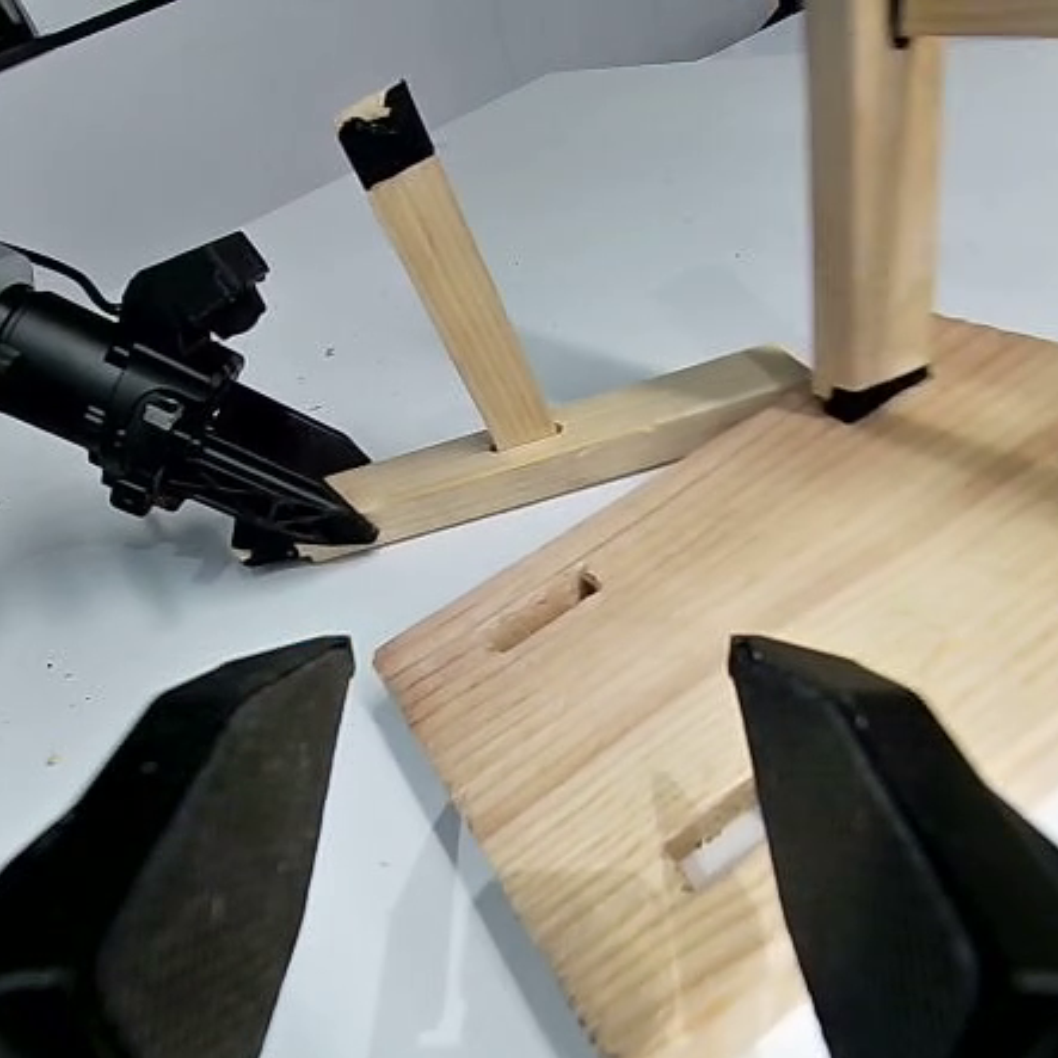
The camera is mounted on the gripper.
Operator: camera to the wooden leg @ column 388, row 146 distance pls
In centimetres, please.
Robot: I'd say 21.9 centimetres.
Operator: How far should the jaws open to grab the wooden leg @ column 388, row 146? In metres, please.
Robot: My estimate is 0.024 metres.
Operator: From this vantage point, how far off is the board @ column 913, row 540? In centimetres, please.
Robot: Maybe 18.8 centimetres.
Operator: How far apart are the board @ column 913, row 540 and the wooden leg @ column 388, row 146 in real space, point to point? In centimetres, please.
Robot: Around 19.1 centimetres.
